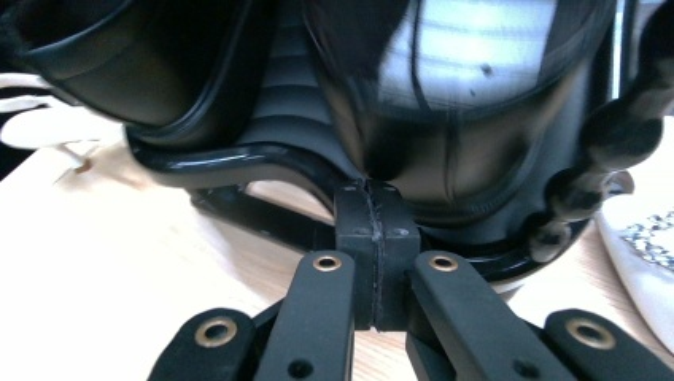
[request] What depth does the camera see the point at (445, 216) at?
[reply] The point at (445, 216) appears at a camera distance of 12.6 centimetres.
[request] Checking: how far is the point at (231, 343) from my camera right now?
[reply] The point at (231, 343) has a depth from the camera of 5.3 centimetres.
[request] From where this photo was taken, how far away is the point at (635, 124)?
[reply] From where the picture was taken, the point at (635, 124) is about 8.1 centimetres away.
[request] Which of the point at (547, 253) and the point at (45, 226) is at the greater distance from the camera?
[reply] Of the point at (547, 253) and the point at (45, 226), the one sitting further away is the point at (45, 226).
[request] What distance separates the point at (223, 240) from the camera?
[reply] The point at (223, 240) lies at roughly 29.6 centimetres from the camera.
